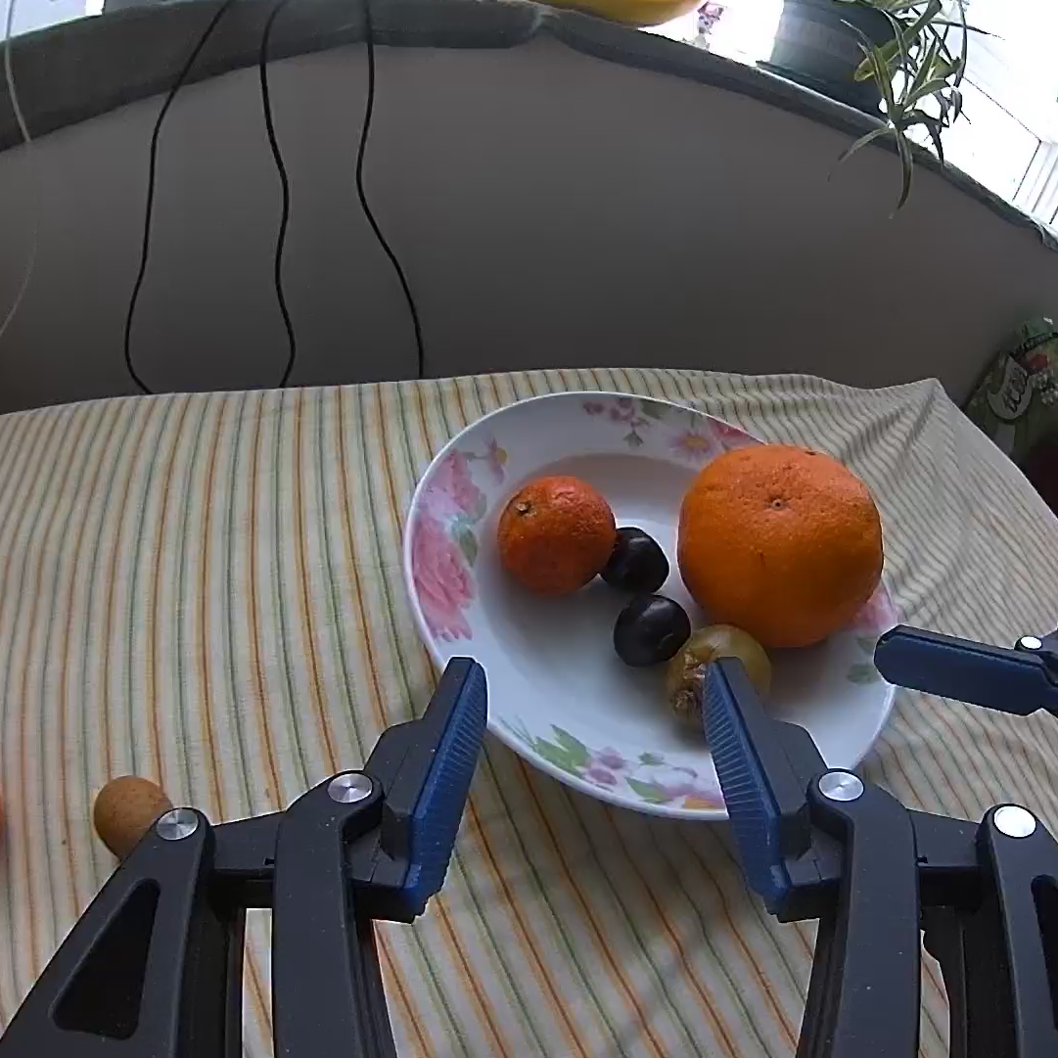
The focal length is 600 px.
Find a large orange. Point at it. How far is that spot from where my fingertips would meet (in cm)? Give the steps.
Where the fingertips would meet: at (593, 673), depth ≈ 13.1 cm
Large orange: at (778, 531), depth ≈ 17.9 cm
Forward = object depth - fingertip depth = 17.9 - 13.1 = 4.8 cm
Right of the fingertips ≈ 5.7 cm
Down from the fingertips ≈ -3.0 cm
Straight-line distance = sqrt(forward^2 + right^2 + down^2) = sqrt(4.8^2 + 5.7^2 + (-3.0)^2) = 8.0 cm
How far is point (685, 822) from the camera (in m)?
0.16
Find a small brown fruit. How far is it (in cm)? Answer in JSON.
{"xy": [125, 809], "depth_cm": 10.3}
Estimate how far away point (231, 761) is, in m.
0.14
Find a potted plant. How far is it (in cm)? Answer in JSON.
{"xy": [843, 32], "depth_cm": 36.9}
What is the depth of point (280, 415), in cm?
24.0
